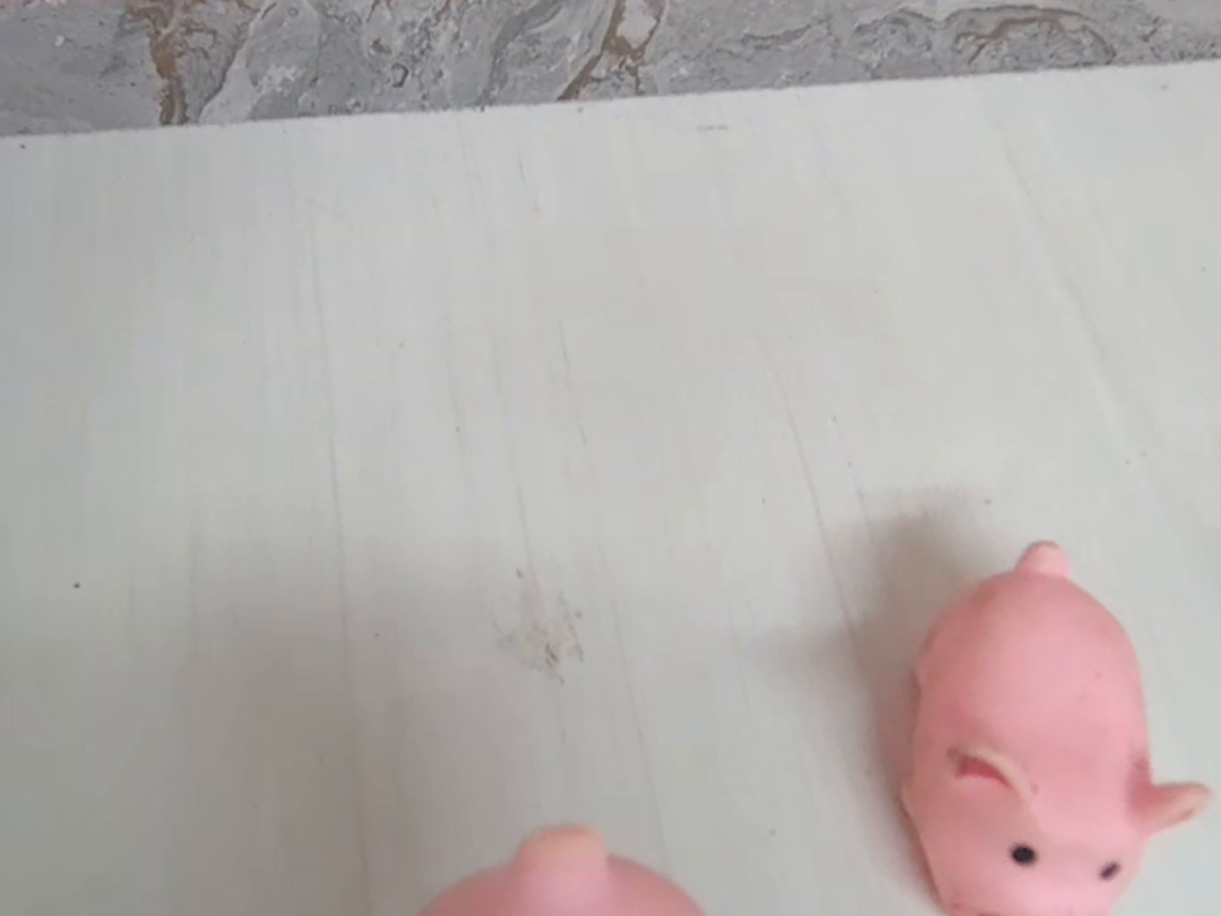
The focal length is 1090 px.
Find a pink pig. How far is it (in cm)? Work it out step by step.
Location: (1033, 799)
Edges: (911, 821), (1141, 702)
Apparent size = sqrt((1141 - 911)^2 + (821 - 702)^2) = 259 px
Actual size ≈ 3.3 cm
Distance = focal length * actual size / apparent size = 1090 * 3.3 / 259 = 13.9 cm
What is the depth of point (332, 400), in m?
0.183
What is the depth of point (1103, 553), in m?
0.181
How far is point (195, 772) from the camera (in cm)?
15.3
